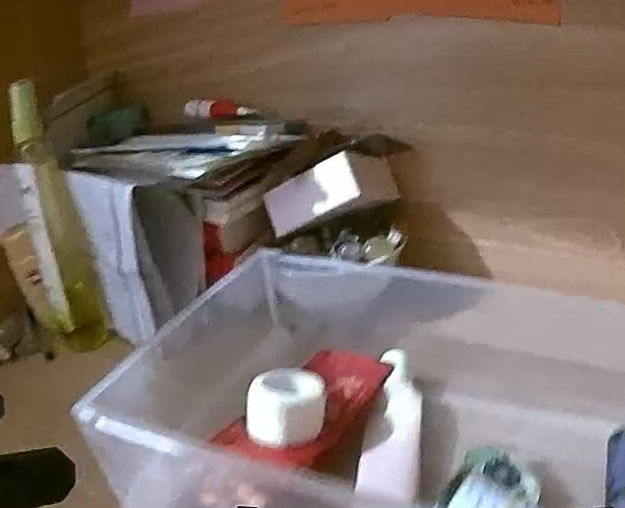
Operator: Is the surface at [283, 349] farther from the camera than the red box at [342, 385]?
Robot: yes
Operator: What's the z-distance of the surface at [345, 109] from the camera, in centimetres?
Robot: about 43.4 cm
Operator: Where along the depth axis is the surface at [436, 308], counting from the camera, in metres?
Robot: about 0.305 m
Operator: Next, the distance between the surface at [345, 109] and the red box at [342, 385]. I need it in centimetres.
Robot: about 22.7 cm
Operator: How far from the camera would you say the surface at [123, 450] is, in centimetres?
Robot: about 22.7 cm
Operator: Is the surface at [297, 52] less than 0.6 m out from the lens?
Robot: yes
